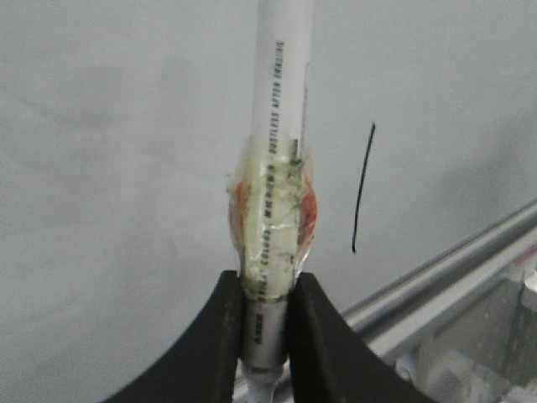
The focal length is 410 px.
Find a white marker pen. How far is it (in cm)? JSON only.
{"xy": [277, 159], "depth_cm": 11.0}
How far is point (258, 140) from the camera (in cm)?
11.1
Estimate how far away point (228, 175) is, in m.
0.166
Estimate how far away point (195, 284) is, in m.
0.172
